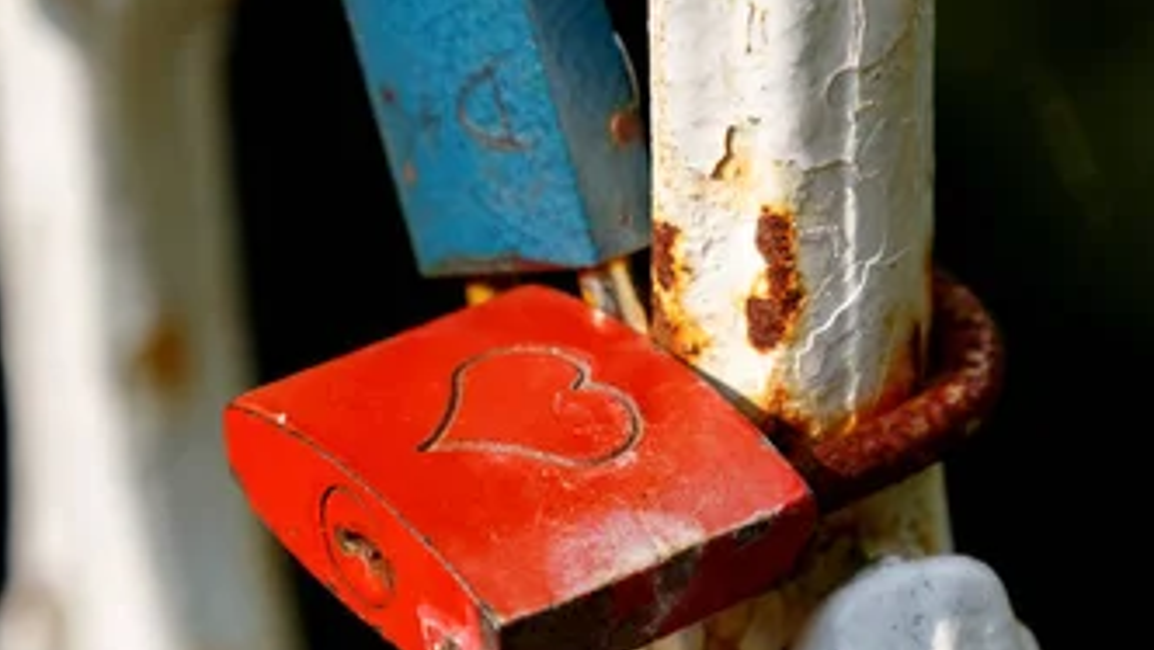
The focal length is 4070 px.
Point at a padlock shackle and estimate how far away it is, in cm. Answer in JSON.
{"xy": [915, 415], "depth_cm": 32.8}
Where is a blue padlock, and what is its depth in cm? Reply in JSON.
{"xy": [505, 109], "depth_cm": 33.5}
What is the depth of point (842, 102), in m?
0.319
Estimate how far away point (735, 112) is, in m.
0.320
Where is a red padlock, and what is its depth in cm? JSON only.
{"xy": [561, 481], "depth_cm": 31.8}
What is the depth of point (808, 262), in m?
0.323
